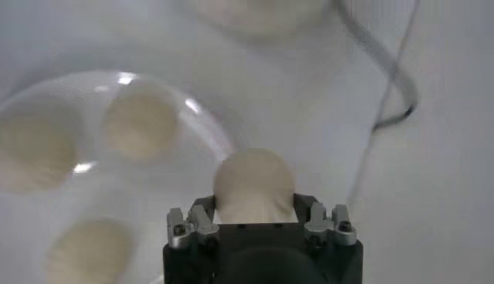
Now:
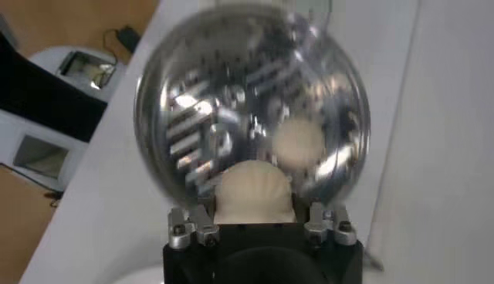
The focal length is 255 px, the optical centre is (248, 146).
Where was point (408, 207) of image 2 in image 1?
[422, 80]
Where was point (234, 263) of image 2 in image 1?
on the gripper
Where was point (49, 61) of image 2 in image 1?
out of view
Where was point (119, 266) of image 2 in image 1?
[56, 76]
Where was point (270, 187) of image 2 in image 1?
moved
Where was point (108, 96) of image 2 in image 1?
out of view
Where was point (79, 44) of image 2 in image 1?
out of view
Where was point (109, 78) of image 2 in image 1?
out of view
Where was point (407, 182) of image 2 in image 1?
[425, 52]
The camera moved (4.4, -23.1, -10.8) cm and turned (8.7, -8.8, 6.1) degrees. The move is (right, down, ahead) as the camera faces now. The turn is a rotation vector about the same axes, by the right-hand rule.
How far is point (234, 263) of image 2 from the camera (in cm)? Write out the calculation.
Same point in image 1: it moves with the camera, so can't triangulate
Estimated depth ≈ 12.9 cm
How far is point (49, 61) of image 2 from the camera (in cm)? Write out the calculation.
Same point in image 1: out of view, so can't triangulate
Estimated depth ≈ 101.4 cm
